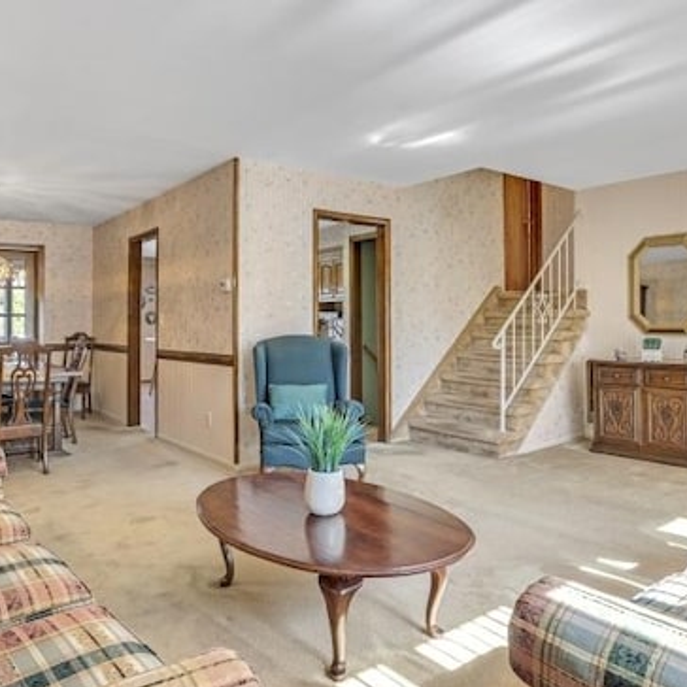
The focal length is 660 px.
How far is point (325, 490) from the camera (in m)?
2.46
